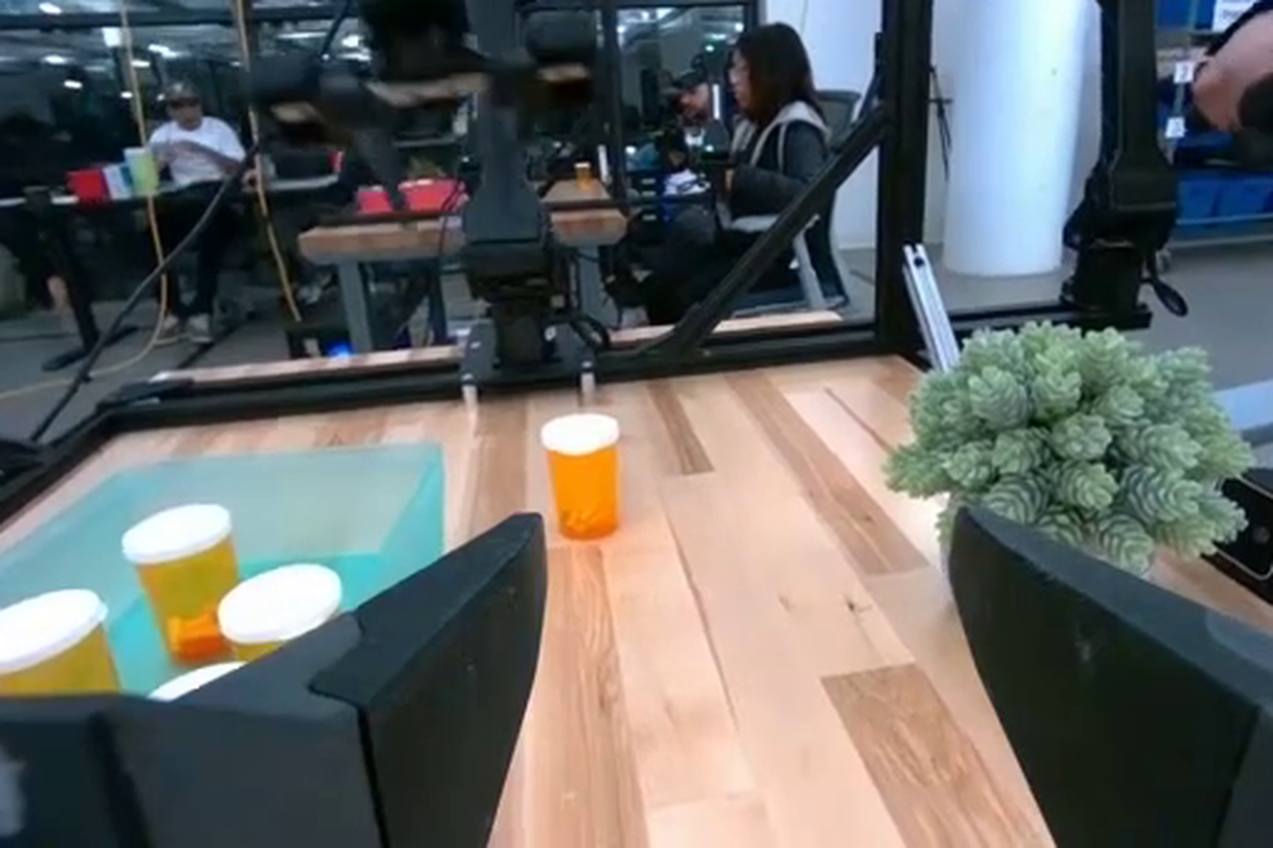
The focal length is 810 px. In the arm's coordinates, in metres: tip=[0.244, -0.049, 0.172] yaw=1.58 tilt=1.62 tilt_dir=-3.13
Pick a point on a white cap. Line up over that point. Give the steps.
White cap: at (38, 627)
Going straight down, the gripper lands: below the image
Offset right in the image ≈ -0.266 m
Offset up in the image ≈ 0.170 m
Image right, in the arm's axes = (cos(yaw), sin(yaw)) = (cos(1.58), sin(1.58)) = (-0.009, 1.000)
Image up, in the arm's axes = (-sin(yaw), cos(yaw)) = (-1.000, -0.009)
Move = offset right × image right + offset up × image up = -0.266 × (-0.009, 1.000) + 0.170 × (-1.000, -0.009) = (-0.168, -0.268) m
New position = tip + move = (0.244, -0.049) + (-0.168, -0.268) = (0.076, -0.317) m
Length of the move = √((-0.168)² + (-0.268)²) = 0.316 m
Lined up already (within 0.02 m)? 0.316 ≥ 0.02, so no
